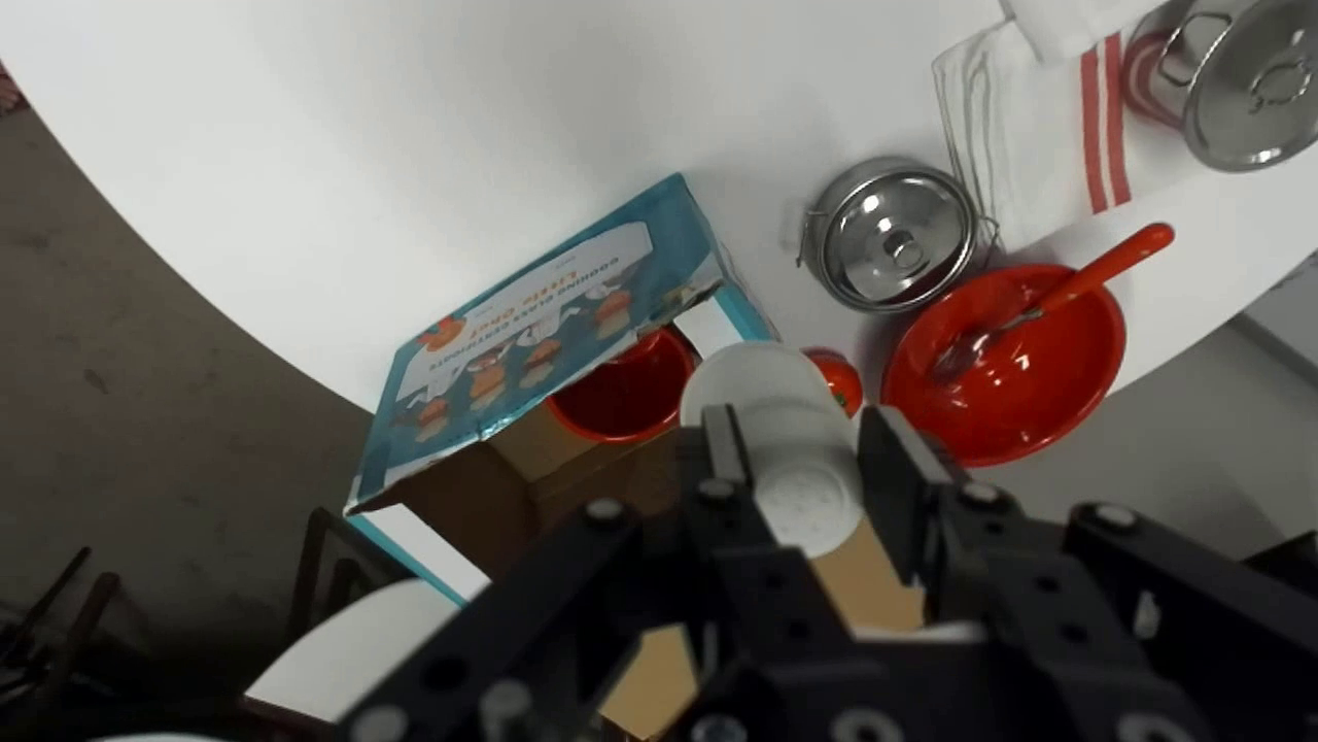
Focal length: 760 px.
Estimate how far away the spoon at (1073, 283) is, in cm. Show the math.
Real size ~ 16.7 cm
Edges: (930, 375), (1166, 225)
Apparent size = sqrt((1166 - 930)**2 + (375 - 225)**2) = 280 px
Distance = focal length * real size / apparent size = 760 * 16.7 / 280 = 45.3 cm
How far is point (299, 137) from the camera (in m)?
0.440
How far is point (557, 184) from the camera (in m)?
0.470
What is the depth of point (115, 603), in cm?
163.0
